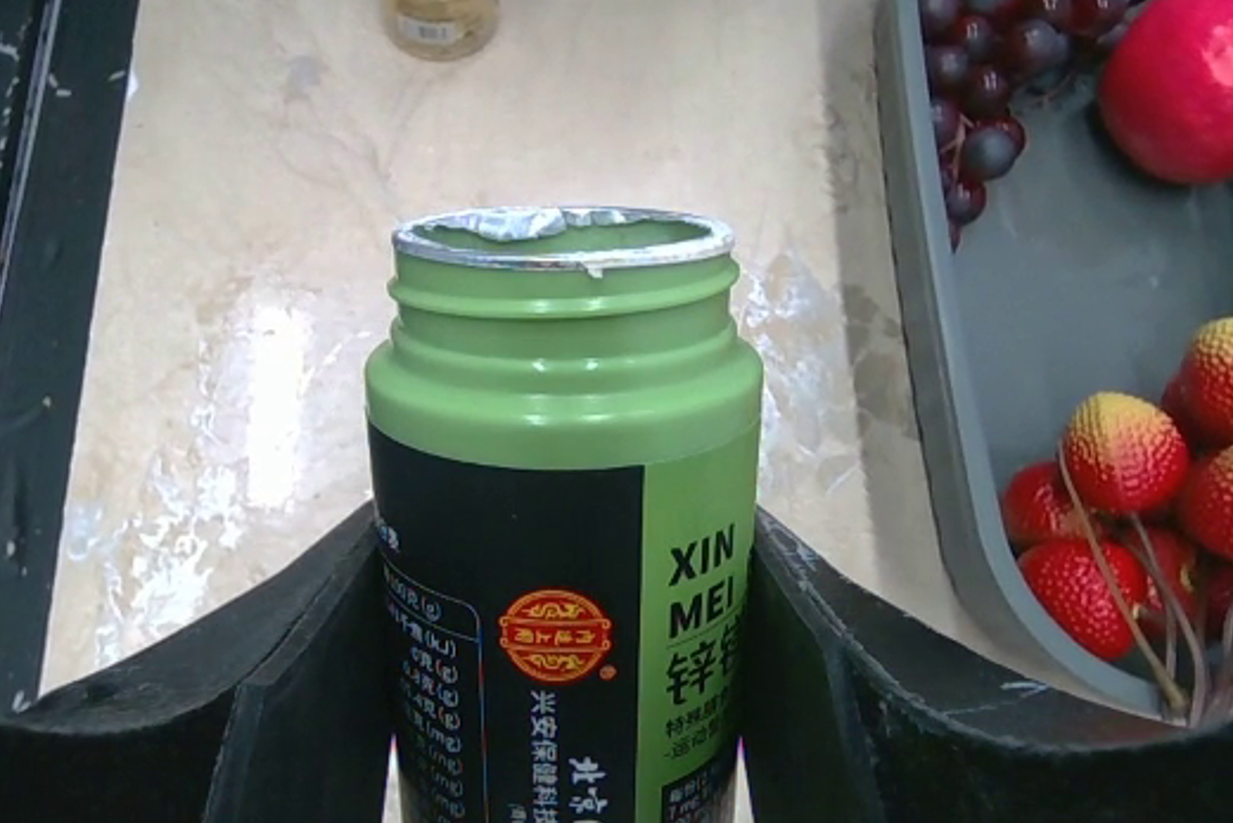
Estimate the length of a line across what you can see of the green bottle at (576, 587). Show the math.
Actual size ≈ 4.4 cm
Edges: (385, 587), (745, 587)
Size in pixels = 745 − 385 = 360 px
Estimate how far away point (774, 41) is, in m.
0.411
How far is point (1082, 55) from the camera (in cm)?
38.5
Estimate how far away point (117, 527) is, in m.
0.319
